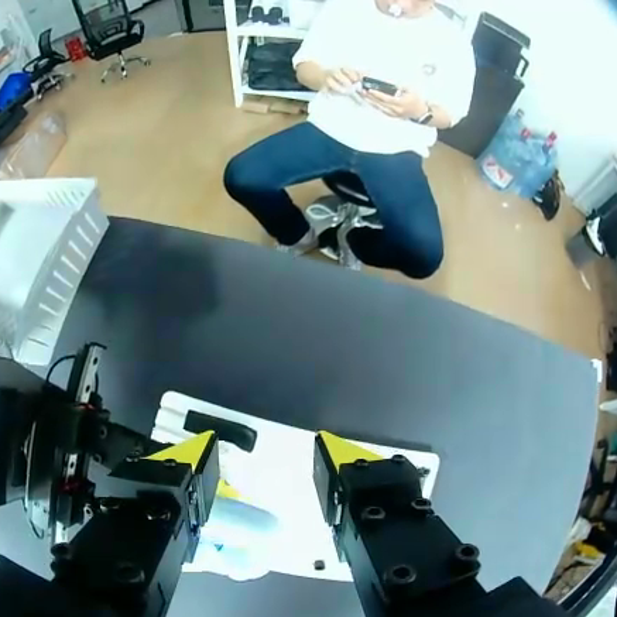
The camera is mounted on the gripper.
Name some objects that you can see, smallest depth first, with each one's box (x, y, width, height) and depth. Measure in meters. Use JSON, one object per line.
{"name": "white board", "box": [151, 391, 288, 191], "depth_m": 0.261}
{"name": "cardboard box", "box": [241, 95, 67, 21], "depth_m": 1.459}

